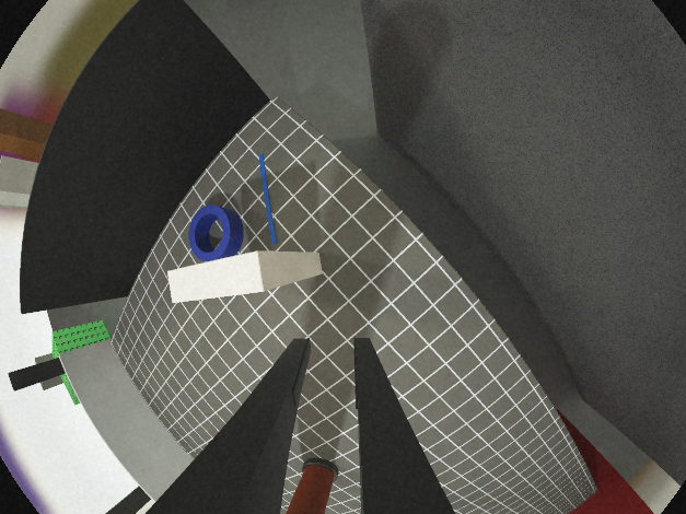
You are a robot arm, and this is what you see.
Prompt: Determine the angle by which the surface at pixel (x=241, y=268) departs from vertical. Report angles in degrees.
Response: 90

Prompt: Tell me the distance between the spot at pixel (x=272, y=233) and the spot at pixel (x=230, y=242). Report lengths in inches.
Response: 3.3

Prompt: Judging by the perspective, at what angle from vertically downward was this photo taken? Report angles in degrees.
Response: 10

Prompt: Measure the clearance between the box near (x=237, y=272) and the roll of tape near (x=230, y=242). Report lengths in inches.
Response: 1.8

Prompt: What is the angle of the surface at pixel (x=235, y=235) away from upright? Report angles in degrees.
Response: 0

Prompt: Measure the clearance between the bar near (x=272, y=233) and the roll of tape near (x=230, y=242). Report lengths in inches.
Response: 2.3

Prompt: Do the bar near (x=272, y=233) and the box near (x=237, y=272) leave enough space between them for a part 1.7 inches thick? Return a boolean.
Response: false

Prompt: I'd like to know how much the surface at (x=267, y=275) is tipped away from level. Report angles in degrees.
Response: 90

